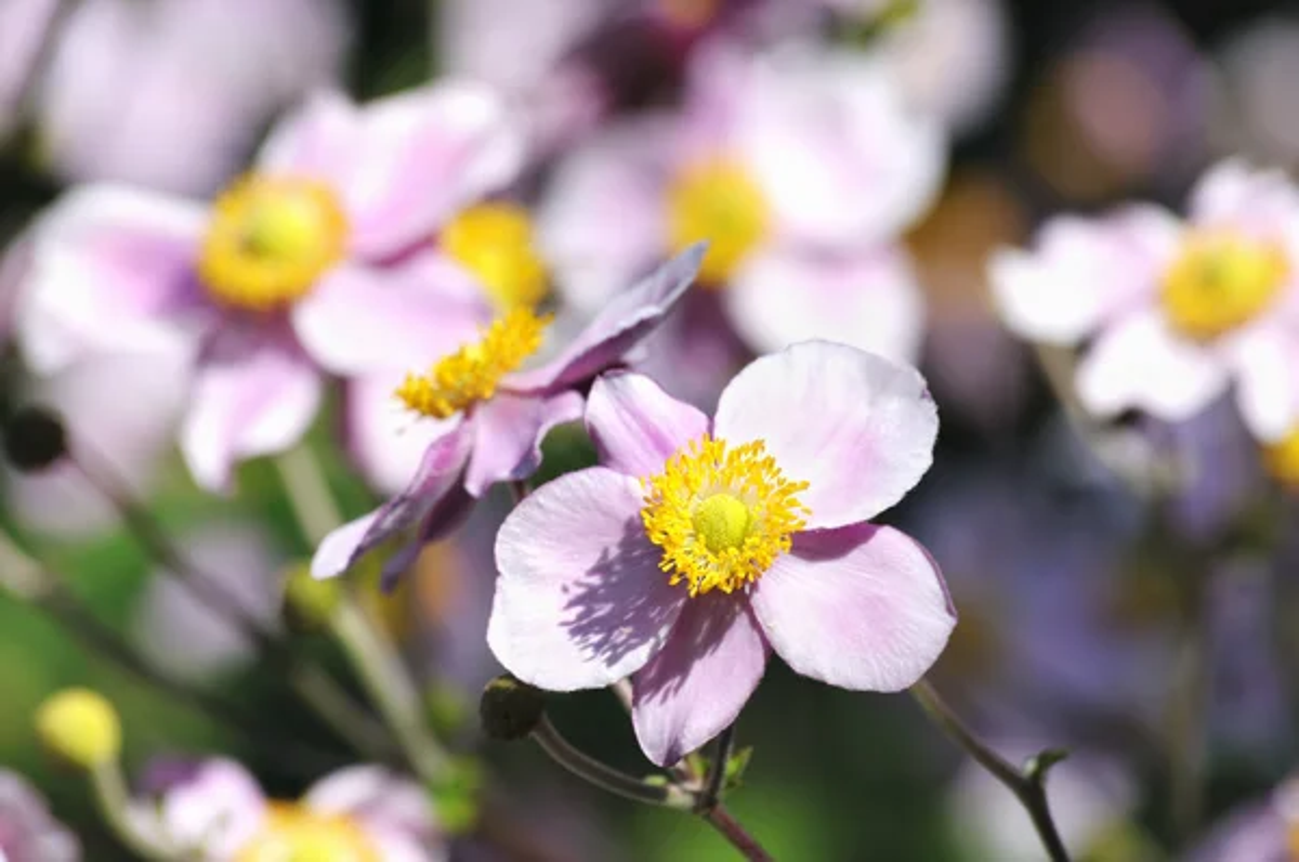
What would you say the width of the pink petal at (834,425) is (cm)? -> Somewhere near 2.3 centimetres.
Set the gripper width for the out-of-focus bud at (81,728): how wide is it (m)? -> Looks like 0.012 metres.
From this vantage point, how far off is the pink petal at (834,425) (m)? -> 0.317 metres or so.
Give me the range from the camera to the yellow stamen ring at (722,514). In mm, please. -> About 309 millimetres.
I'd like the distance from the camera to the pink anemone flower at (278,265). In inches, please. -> Around 16.1 inches.
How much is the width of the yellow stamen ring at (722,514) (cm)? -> The yellow stamen ring at (722,514): about 1.7 centimetres.
